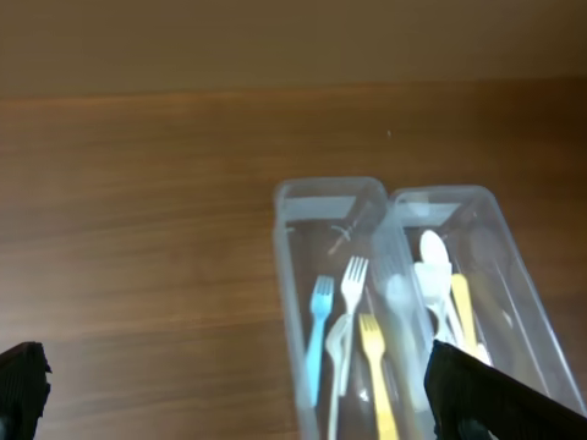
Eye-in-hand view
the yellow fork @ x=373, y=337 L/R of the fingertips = right
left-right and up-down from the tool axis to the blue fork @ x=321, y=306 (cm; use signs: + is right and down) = +10, +25
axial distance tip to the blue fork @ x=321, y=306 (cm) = 33
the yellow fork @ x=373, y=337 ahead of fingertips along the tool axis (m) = 0.30
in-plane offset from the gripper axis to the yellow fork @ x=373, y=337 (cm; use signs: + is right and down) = +16, +27
